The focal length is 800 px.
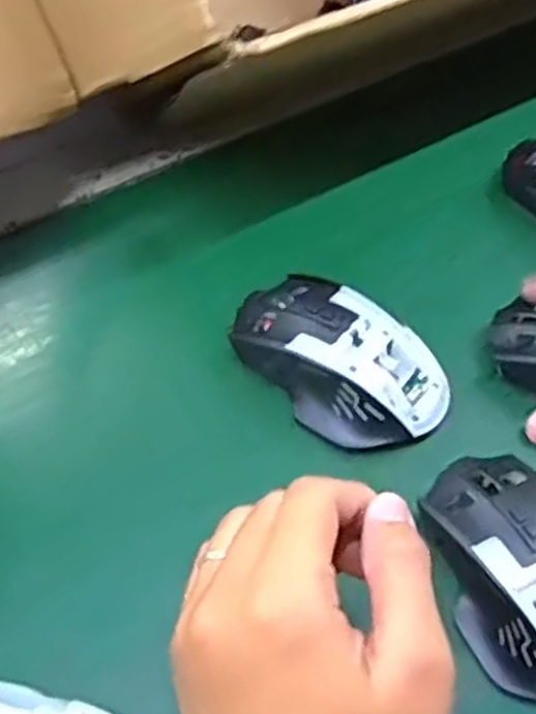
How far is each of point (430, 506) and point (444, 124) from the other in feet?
1.671

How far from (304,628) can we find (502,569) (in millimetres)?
124

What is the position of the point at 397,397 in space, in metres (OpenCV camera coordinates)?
(0.064, 0.020, 0.384)

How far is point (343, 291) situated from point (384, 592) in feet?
0.630

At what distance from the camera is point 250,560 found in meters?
0.255

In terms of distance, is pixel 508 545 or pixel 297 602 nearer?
pixel 297 602

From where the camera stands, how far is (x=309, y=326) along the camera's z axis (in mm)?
393

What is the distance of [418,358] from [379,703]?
202 millimetres

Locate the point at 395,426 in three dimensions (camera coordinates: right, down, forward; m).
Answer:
(0.062, 0.034, 0.383)

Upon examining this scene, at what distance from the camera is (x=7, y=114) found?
39.5cm

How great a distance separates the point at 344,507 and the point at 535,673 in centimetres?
12.2

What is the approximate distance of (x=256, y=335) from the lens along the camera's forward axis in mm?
401

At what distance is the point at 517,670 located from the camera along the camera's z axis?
1.049 feet

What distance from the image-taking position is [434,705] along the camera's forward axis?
0.783ft

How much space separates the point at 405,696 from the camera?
23.6cm

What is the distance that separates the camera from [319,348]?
384mm

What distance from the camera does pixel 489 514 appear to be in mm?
338

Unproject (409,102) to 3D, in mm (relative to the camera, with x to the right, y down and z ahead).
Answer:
(136, -243, 756)

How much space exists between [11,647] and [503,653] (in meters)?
0.236
